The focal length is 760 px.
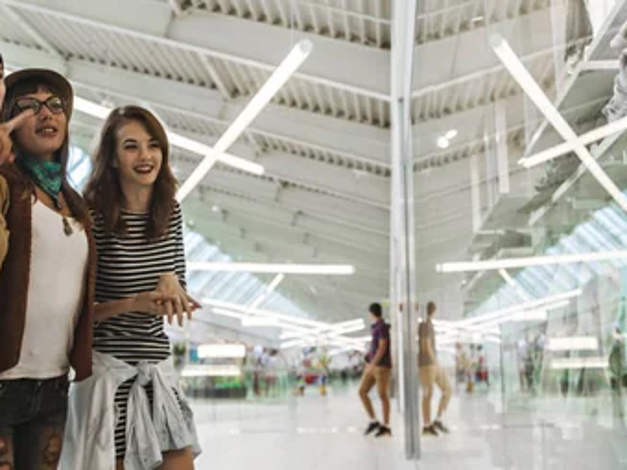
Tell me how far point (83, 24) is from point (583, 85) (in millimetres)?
6124

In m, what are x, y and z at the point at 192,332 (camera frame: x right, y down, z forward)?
(-1.14, 0.93, 7.27)

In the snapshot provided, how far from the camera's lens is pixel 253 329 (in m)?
8.76

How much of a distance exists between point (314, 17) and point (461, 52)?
4.26 m

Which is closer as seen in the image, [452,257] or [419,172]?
[452,257]

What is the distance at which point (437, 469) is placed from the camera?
3715mm

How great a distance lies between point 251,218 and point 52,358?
24.2 feet

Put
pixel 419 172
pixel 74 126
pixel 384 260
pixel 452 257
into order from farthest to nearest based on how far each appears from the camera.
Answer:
pixel 384 260, pixel 419 172, pixel 452 257, pixel 74 126

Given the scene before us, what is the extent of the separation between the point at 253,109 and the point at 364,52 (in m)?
1.25

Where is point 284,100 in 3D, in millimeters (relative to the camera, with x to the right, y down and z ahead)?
(-332, -1586, 8984)

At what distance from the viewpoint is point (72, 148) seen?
135 centimetres

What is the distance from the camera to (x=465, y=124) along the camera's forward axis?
9.55 feet

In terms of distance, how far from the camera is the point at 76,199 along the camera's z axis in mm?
1216

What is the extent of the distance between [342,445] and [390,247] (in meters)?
6.38

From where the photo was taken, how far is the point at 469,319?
3.14 m

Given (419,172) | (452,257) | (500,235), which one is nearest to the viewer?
(500,235)

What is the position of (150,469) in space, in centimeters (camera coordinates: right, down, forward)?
(-28, 41, 135)

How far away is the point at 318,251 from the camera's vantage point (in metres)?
10.8

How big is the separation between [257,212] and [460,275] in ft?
18.5

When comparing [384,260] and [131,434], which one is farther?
[384,260]

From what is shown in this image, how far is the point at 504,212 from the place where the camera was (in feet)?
7.03

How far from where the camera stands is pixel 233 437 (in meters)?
6.33

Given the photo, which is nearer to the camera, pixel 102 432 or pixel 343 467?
pixel 102 432
